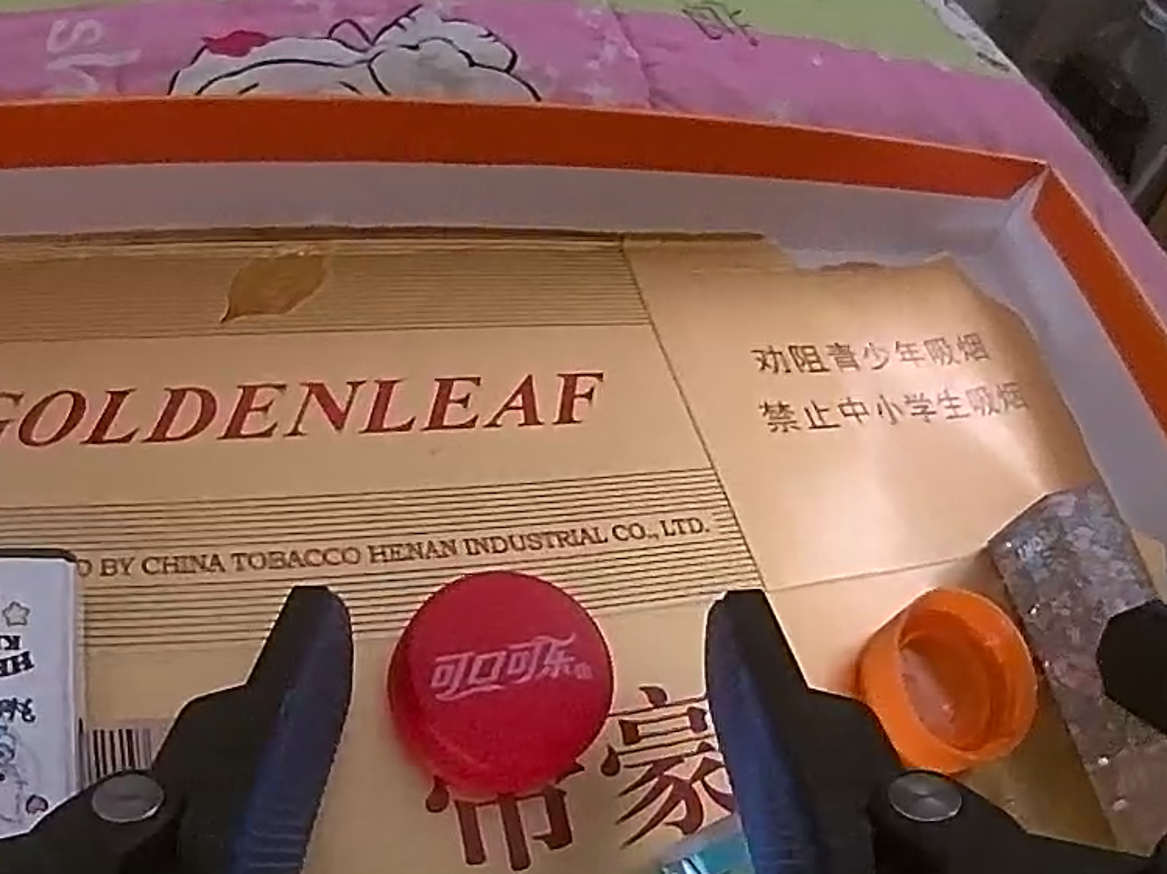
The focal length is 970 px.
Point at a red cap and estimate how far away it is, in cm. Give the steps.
Position in the image: (500, 672)
Opposite edges: (419, 766), (580, 605)
Size in pixels = √((580 − 419)² + (766 − 605)²) = 228 px
Actual size ≈ 3.1 cm
Distance from the camera = focal length × actual size / size in pixels = 970 × 3.1 / 228 = 13.2 cm
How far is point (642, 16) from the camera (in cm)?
27.7
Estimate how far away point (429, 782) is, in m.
0.122
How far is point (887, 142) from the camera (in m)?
0.202
